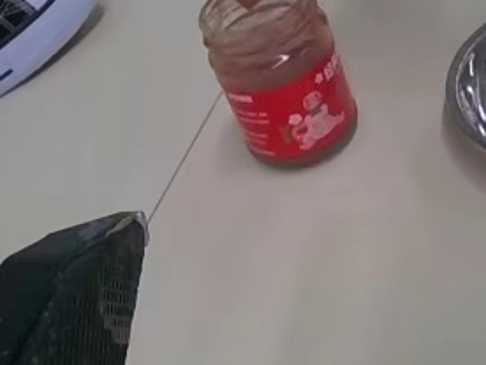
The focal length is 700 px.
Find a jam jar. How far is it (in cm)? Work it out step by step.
Location: (275, 60)
Opposite edges: (225, 90), (337, 53)
Apparent size = sqrt((337 - 225)^2 + (90 - 53)^2) = 118 px
Real size: about 5.4 cm
Distance = focal length * real size / apparent size = 700 * 5.4 / 118 = 32.0 cm
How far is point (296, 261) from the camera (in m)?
0.308
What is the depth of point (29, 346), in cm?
6.4
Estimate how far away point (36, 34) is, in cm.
49.9
